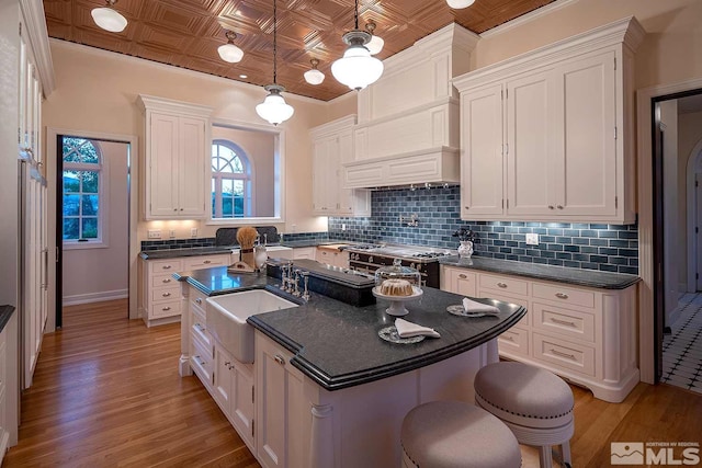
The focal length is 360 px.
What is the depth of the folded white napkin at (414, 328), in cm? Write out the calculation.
Endpoints: (394, 322), (440, 337)
Physical span ≈ 19.6 cm
Span in the image = √((440 − 394)² + (337 − 322)²) = 48 px
Depth = focal length × physical span / span in the image = 360 × 19.6 / 48 = 147.0 cm
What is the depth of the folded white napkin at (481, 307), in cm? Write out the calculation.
Endpoints: (462, 300), (499, 312)
Physical span ≈ 19.7 cm
Span in the image = √((499 − 462)² + (312 − 300)²) = 39 px
Depth = focal length × physical span / span in the image = 360 × 19.7 / 39 = 181.8 cm
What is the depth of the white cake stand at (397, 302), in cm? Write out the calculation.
Endpoints: (373, 294), (423, 293)
Physical span ≈ 25.0 cm
Span in the image = √((423 − 373)² + (294 − 293)²) = 50 px
Depth = focal length × physical span / span in the image = 360 × 25.0 / 50 = 180.0 cm
